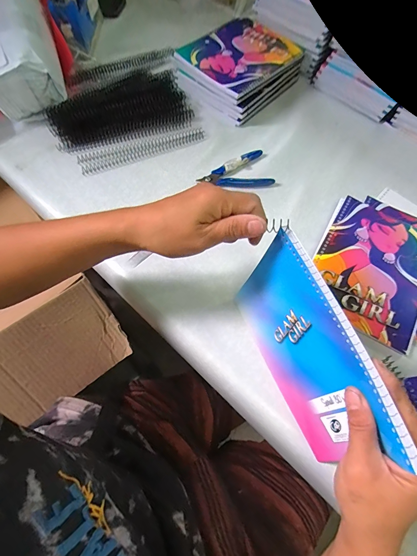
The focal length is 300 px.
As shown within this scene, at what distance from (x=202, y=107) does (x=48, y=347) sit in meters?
0.502

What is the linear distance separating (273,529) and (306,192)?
474 millimetres

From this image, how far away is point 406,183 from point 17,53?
2.074ft

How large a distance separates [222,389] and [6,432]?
0.214 metres

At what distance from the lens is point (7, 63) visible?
43.0 centimetres

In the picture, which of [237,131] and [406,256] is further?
[237,131]

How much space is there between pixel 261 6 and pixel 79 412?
76.5cm

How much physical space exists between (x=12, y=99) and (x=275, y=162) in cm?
43.1

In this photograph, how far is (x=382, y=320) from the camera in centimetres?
37.3

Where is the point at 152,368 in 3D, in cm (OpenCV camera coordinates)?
(-19.8, 31.9, 105.0)

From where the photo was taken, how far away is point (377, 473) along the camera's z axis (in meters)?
0.206

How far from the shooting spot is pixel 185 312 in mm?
374

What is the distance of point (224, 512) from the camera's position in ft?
1.182

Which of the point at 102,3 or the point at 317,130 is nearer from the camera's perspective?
the point at 317,130

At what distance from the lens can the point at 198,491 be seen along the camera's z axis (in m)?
0.376

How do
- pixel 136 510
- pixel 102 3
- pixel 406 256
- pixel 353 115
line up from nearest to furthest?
pixel 136 510
pixel 406 256
pixel 353 115
pixel 102 3

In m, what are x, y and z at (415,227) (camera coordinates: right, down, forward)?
(0.308, -0.074, 0.444)

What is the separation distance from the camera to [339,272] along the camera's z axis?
15.75 inches

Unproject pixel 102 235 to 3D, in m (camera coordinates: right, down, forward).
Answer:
(-0.092, -0.037, 0.259)

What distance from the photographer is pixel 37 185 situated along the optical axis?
458 millimetres

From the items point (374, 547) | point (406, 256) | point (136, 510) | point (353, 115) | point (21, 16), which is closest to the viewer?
point (374, 547)

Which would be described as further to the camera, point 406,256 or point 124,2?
point 124,2

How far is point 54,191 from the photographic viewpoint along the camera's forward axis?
452 mm
